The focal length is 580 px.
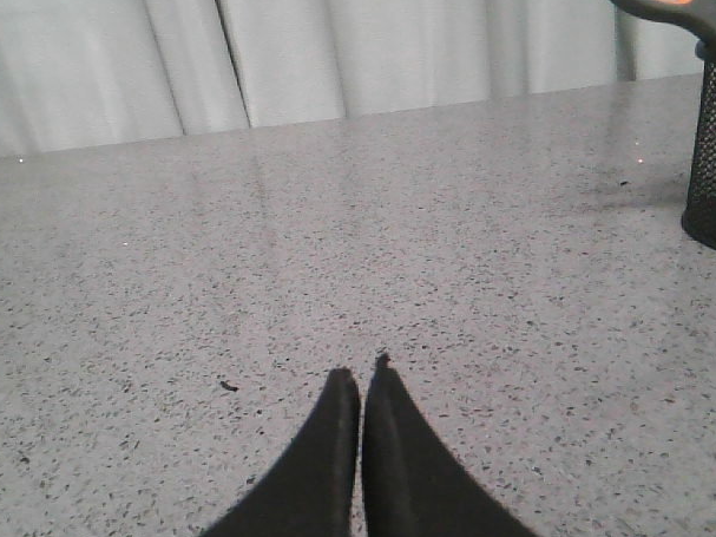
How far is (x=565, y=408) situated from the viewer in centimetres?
21.4

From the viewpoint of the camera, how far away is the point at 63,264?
0.375 metres

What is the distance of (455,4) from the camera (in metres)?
0.562

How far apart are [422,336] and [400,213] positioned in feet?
0.454

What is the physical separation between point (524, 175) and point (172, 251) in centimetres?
24.7

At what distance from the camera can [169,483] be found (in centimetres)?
20.7

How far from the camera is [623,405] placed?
8.37 inches

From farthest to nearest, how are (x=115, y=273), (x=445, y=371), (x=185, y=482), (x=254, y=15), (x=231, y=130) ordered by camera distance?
(x=231, y=130)
(x=254, y=15)
(x=115, y=273)
(x=445, y=371)
(x=185, y=482)

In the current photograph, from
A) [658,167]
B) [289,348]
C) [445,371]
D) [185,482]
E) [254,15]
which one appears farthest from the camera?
[254,15]

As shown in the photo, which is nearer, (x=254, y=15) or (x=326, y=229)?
(x=326, y=229)

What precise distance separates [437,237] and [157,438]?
19.1cm

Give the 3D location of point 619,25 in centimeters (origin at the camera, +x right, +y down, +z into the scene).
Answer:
(27.4, -25.5, 60.3)

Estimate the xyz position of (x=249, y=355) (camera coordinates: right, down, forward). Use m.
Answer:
(-0.049, 0.039, 0.265)

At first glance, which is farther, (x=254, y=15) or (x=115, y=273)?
(x=254, y=15)

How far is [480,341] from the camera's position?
0.834 feet

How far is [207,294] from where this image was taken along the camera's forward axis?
319mm

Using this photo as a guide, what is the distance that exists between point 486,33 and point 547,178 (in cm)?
26.0

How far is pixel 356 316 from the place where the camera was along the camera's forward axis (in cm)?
28.2

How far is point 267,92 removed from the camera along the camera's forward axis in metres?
0.598

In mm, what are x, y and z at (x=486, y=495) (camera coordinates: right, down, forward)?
(16, 28, 74)

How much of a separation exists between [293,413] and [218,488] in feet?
0.128

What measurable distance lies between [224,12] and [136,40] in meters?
0.092

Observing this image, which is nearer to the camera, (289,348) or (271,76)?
(289,348)
